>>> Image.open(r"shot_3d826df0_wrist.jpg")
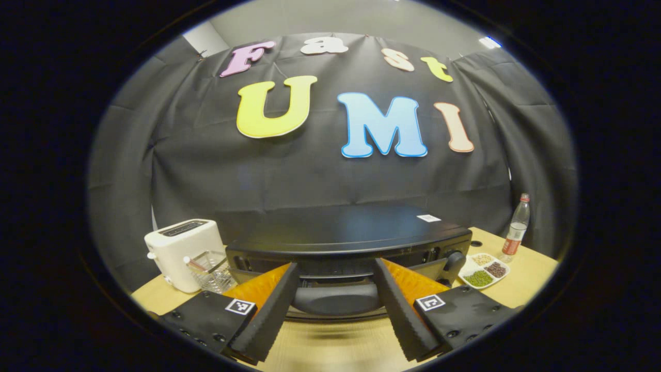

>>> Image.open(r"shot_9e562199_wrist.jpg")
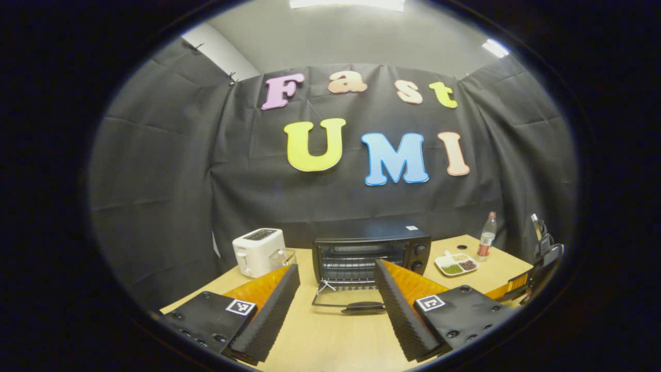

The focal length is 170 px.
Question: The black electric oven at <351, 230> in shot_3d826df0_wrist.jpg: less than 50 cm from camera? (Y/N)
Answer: Y.

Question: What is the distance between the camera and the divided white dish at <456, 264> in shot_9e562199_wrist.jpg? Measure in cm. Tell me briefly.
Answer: Its depth is about 43.0 cm.

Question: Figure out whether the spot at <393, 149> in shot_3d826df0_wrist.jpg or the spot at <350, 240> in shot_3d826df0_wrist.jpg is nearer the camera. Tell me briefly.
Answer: The spot at <350, 240> in shot_3d826df0_wrist.jpg is in front.

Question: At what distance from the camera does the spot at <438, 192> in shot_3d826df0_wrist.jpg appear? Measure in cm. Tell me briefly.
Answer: 59.4 cm from the camera.

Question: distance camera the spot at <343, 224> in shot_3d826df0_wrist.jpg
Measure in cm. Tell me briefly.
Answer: Looks like 27.5 cm.

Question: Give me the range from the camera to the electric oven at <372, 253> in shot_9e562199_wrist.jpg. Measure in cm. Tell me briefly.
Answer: The depth is 63.0 cm.

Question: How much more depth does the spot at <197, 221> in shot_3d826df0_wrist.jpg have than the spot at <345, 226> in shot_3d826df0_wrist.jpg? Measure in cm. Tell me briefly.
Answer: 10.6 cm.

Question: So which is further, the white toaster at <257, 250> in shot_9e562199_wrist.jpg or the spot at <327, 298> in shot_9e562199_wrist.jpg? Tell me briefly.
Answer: The white toaster at <257, 250> in shot_9e562199_wrist.jpg, by depth.

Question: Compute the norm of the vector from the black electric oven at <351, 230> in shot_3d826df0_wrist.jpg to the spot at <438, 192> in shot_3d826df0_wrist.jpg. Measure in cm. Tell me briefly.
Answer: Around 55.2 cm.

